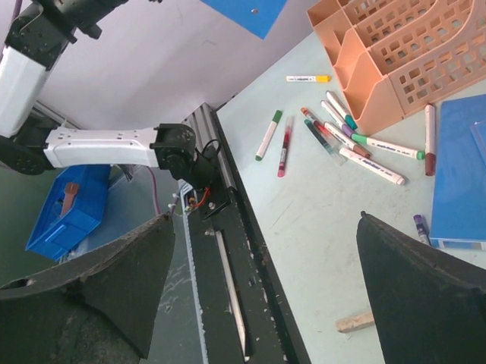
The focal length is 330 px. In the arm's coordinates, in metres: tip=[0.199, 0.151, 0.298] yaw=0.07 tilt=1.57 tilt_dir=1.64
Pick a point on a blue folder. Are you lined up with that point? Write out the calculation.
Blue folder: at (470, 221)
Going straight down, the gripper lands at: (416, 344)
Gap right in the image ≈ 0.093 m
Gap up in the image ≈ 0.109 m
Image right, in the arm's axes = (cos(yaw), sin(yaw)) = (cos(0.07), sin(0.07)) = (0.998, 0.070)
Image up, in the arm's axes = (-sin(yaw), cos(yaw)) = (-0.070, 0.998)
Move = gap right × image right + gap up × image up = 0.093 × (0.998, 0.070) + 0.109 × (-0.070, 0.998) = (0.085, 0.115) m
New position = tip + move = (0.199, 0.151) + (0.085, 0.115) = (0.284, 0.266) m
Distance to move = √(0.085² + 0.115²) = 0.143 m
Lined up (within 0.02 m)? 0.143 ≥ 0.02, so no
